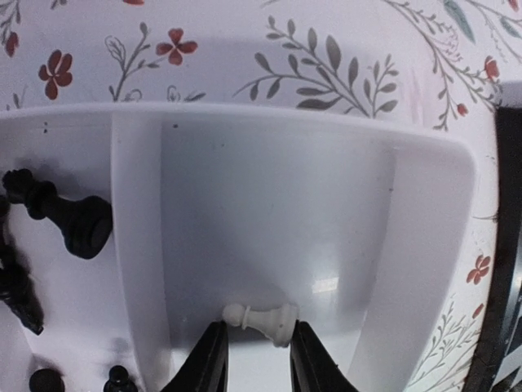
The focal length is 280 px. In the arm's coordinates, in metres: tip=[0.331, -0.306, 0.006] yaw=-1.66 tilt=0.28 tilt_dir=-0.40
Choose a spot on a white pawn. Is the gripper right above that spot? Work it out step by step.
White pawn: at (276, 322)
Going straight down, the gripper lands at: (259, 332)
Gap right in the image: about 0.005 m
Gap up in the image: about 0.007 m
Image right, in the arm's axes = (cos(yaw), sin(yaw)) = (cos(-1.66), sin(-1.66)) = (-0.089, -0.996)
Image up, in the arm's axes = (-sin(yaw), cos(yaw)) = (0.996, -0.089)
Move = gap right * image right + gap up * image up = 0.005 * (-0.089, -0.996) + 0.007 * (0.996, -0.089) = (0.007, -0.006) m
New position = tip + move = (0.331, -0.306) + (0.007, -0.006) = (0.338, -0.312) m
Distance to move = sqrt(0.007^2 + (-0.006)^2) = 0.009 m
Lined up (within 0.02 m)? 0.009 < 0.02, so yes
